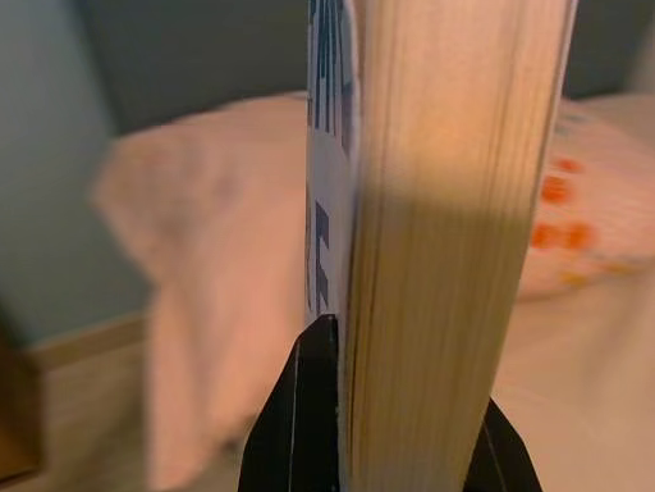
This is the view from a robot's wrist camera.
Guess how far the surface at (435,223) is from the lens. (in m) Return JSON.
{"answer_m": 0.056}
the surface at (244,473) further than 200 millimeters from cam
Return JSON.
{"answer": false}
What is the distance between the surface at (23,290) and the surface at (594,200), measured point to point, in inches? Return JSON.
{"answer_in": 34.2}
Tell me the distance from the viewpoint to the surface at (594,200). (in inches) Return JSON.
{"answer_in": 21.5}
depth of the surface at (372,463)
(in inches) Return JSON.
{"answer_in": 2.3}
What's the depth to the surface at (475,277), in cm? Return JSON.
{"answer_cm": 5.8}
